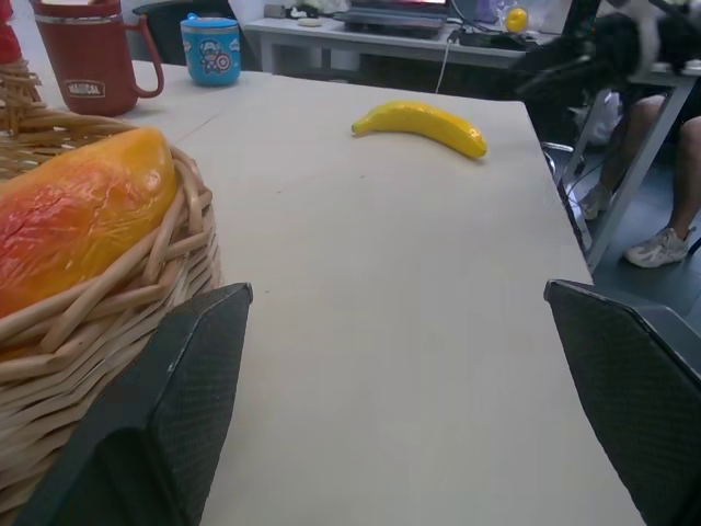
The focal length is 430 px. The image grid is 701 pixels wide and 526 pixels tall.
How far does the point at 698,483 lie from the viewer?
0.192ft

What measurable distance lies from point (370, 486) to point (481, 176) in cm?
34.4

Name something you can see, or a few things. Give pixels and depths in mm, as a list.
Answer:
- distant banana (423,118): 494 mm
- mango (76,214): 121 mm

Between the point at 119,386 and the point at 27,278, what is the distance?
6.5 cm

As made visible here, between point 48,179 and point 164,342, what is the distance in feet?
0.308

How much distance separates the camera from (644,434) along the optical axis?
6.9 cm

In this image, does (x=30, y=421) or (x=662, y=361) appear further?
(x=30, y=421)

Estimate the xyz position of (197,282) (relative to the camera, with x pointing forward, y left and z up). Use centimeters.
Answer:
(15.3, 5.4, -0.6)

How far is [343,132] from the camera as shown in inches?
20.60

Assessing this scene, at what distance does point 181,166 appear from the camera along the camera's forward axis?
0.176 m

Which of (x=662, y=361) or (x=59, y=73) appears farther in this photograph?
(x=59, y=73)

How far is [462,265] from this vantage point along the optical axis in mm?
312

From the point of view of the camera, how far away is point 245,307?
0.100 metres

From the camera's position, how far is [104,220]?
0.126 meters

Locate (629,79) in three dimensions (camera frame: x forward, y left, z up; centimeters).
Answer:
(40.2, -26.4, 17.5)

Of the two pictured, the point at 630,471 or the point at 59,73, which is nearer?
the point at 630,471

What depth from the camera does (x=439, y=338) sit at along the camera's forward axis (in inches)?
9.88

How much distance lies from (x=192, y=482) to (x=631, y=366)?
0.074 m
